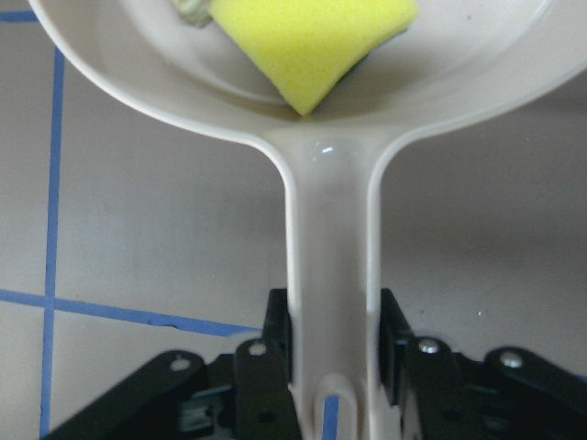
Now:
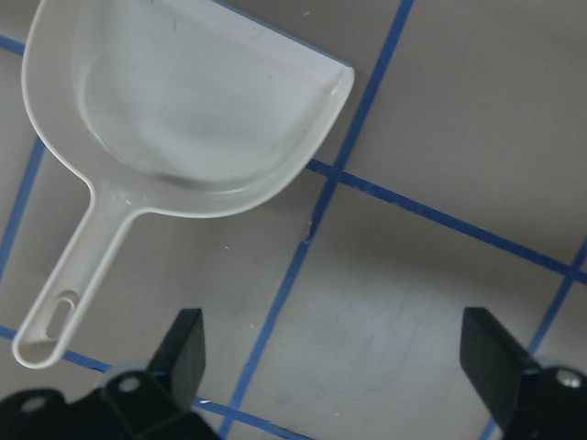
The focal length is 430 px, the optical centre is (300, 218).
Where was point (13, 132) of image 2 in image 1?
[38, 89]
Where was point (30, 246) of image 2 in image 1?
[73, 195]
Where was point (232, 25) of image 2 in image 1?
out of view
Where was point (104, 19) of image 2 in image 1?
out of view
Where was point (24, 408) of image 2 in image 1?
on the gripper
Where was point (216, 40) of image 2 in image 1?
out of view
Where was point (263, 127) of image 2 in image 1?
out of view
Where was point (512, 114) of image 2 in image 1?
out of view
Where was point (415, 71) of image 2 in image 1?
out of view
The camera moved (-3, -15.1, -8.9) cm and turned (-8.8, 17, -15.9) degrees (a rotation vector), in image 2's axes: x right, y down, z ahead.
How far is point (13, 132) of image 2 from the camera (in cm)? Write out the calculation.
In image 1: (38, 89)
Lens distortion: small
Corrected for the turn = (38, 89) rotated by (8.8, -17, 15.9) degrees = (-138, -153)
Parallax in y = -153 − 132 = -285 px
Pixels from centre = -153 − 218 = -371 px
Depth = (focal length × move down − pixels from centre × move ahead) ÷ parallax = (430 × (-15.1) − (-371) × (-8.9)) ÷ (-285) = (-6493 − 3301.9) ÷ (-285) = -9794.9 ÷ (-285) = 34.4 cm
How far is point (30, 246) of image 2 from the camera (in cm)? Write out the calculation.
In image 1: (73, 195)
Lens distortion: small
Corrected for the turn = (73, 195) rotated by (8.8, -17, 15.9) degrees = (-108, 13)
Parallax in y = 13 − 246 = -233 px
Pixels from centre = 13 − 218 = -205 px
Depth = (focal length × move down − pixels from centre × move ahead) ÷ parallax = (430 × (-15.1) − (-205) × (-8.9)) ÷ (-233) = (-6493 − 1824.5) ÷ (-233) = -8317.5 ÷ (-233) = 35.7 cm
